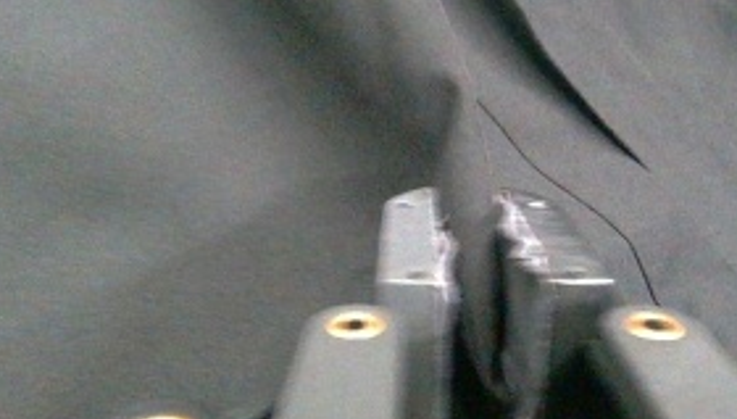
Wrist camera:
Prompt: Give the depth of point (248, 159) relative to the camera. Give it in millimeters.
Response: 121mm

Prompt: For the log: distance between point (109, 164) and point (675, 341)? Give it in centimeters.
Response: 9.6cm

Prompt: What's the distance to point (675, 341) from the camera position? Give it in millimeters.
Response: 61mm

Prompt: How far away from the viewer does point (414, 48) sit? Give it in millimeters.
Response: 130mm

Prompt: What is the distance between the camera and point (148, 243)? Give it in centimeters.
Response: 10.8cm

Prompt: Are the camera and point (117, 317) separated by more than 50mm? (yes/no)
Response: yes

